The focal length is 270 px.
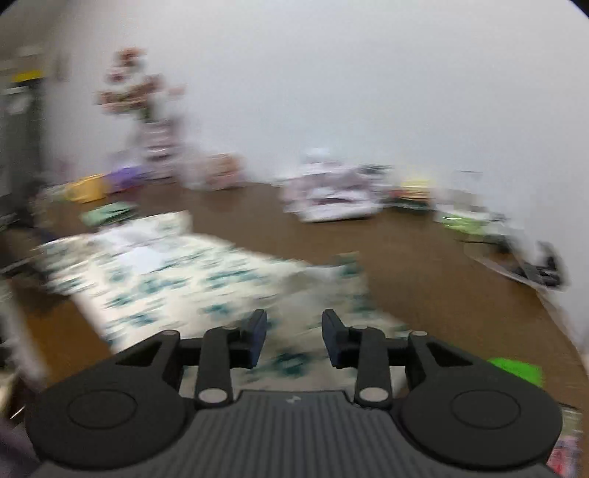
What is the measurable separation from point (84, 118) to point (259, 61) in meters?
1.586

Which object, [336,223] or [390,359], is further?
[336,223]

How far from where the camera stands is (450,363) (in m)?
0.071

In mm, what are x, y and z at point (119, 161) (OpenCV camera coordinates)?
(-684, -345, 855)

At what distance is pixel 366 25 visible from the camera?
0.557m

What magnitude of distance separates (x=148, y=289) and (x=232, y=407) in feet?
0.980

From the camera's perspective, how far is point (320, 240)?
1.524ft

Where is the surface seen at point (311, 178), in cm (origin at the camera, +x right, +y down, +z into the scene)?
(3.1, -15.2, 56.3)

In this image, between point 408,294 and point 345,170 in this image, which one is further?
point 345,170

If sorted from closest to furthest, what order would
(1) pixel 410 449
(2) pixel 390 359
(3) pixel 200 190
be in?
(1) pixel 410 449, (2) pixel 390 359, (3) pixel 200 190

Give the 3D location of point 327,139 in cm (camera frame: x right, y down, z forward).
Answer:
(9.1, -33.2, 76.4)

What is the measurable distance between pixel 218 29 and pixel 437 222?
995 millimetres

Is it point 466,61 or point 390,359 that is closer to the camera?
point 390,359

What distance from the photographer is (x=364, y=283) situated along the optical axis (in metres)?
0.345

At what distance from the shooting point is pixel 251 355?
9.0 cm

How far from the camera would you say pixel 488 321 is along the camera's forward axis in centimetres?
26.5

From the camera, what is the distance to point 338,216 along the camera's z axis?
1.811ft

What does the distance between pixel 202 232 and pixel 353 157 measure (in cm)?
49.1

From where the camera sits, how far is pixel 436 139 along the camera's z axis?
61.9cm

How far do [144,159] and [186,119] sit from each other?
25.0cm

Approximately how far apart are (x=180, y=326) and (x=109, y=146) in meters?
1.661

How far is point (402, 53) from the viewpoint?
55.5cm

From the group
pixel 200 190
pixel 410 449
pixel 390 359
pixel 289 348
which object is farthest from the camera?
pixel 200 190
